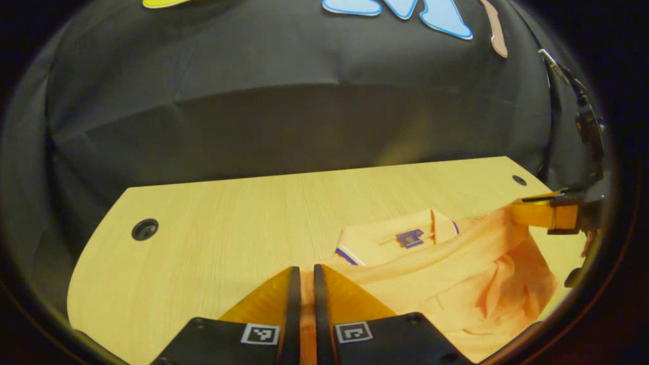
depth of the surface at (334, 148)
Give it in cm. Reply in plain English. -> From where the picture was taken, the surface at (334, 148) is about 39.4cm away.
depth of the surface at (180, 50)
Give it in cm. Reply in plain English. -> From where the picture was taken, the surface at (180, 50) is about 21.6cm away.
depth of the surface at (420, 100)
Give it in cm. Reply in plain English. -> From where the picture was taken, the surface at (420, 100) is about 36.4cm away.
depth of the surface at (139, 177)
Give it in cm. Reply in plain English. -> From where the picture was taken, the surface at (139, 177) is about 32.6cm away.
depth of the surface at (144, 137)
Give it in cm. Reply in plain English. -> From where the picture was taken, the surface at (144, 137) is about 28.4cm away.
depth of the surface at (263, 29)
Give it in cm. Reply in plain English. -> From where the picture was taken, the surface at (263, 29) is about 23.7cm away.
